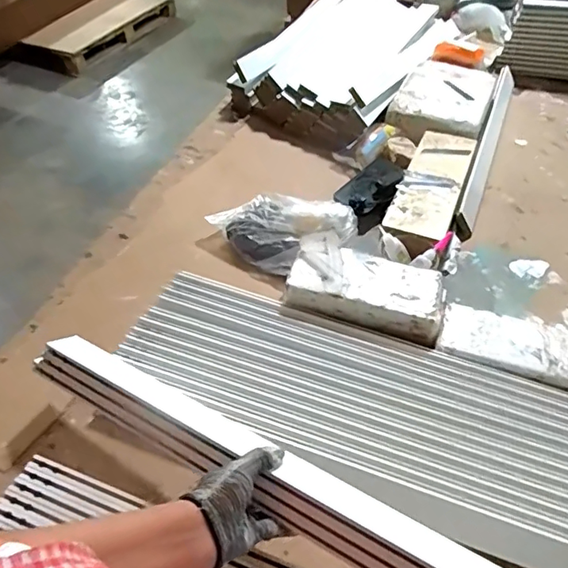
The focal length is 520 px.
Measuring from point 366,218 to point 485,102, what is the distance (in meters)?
0.470

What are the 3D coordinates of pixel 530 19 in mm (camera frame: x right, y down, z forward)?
(689, -740, 1458)

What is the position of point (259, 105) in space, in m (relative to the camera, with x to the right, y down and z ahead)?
(-0.059, -0.431, 1.262)

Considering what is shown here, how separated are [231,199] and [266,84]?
371mm

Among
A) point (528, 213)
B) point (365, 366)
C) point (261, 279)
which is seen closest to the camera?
point (365, 366)

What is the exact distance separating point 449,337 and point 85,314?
0.588m

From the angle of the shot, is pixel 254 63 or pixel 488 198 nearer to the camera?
pixel 488 198

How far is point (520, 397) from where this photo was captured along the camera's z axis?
694 millimetres

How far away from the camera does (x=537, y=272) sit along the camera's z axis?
3.089 ft

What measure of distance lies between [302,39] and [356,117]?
408mm

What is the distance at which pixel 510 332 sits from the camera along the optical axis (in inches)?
29.67

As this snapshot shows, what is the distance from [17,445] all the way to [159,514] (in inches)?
14.71

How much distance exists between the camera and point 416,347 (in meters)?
0.740

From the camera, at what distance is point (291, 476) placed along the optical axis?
541mm

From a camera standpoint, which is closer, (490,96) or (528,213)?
(528,213)

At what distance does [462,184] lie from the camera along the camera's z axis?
1.017m

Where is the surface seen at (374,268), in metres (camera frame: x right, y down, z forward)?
(0.139, -0.024, 0.807)

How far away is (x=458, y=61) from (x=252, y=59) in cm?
53.2

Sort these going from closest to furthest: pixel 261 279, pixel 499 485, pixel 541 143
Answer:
pixel 499 485 → pixel 261 279 → pixel 541 143

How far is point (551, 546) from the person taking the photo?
22.54 inches

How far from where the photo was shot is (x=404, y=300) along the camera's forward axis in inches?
29.74

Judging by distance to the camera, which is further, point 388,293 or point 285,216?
point 285,216

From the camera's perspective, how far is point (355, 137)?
45.16 inches
